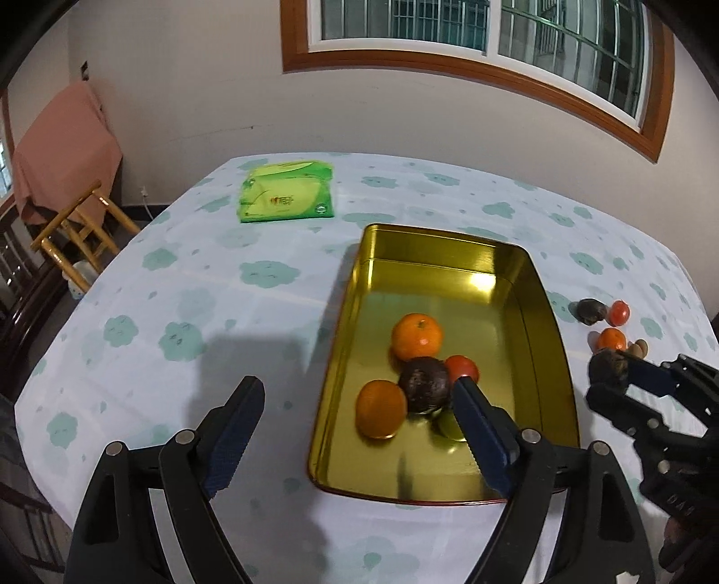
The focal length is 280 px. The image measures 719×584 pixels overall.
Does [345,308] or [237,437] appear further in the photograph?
[345,308]

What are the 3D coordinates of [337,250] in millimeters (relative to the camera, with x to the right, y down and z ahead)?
(-24, -63, 316)

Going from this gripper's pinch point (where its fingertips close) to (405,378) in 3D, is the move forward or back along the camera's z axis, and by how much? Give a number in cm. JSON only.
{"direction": "forward", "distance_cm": 5.8}

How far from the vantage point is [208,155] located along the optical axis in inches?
44.46

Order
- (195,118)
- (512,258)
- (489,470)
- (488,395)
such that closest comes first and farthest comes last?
1. (489,470)
2. (488,395)
3. (512,258)
4. (195,118)

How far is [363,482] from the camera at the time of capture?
0.528 feet

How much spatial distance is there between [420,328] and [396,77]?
0.96 m

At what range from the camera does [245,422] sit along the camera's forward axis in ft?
0.29

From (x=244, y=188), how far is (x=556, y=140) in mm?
1026

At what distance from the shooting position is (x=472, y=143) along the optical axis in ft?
2.66

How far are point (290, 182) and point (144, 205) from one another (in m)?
2.01

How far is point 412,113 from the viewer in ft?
2.63

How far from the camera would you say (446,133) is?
818mm

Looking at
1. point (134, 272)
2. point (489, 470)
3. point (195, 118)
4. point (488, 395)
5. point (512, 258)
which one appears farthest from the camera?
point (195, 118)

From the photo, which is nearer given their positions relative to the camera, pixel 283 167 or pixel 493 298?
pixel 493 298

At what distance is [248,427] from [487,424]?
84 millimetres

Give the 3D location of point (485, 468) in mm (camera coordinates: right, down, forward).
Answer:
(41, 53, 72)

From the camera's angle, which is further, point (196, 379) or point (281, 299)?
point (281, 299)

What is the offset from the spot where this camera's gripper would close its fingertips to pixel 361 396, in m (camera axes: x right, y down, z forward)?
(0.003, 0.025, 0.043)

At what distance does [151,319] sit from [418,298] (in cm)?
29.3

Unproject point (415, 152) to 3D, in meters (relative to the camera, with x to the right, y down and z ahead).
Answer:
(0.216, -0.572, 0.905)

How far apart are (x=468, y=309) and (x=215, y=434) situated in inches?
9.73

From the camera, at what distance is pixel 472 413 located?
0.09 metres

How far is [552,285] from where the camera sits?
0.941 feet

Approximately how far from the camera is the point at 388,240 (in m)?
0.28

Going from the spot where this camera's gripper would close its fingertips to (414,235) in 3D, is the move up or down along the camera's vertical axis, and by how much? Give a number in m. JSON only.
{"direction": "up", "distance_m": 0.106}

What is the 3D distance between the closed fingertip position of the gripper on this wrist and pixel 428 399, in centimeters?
7.1
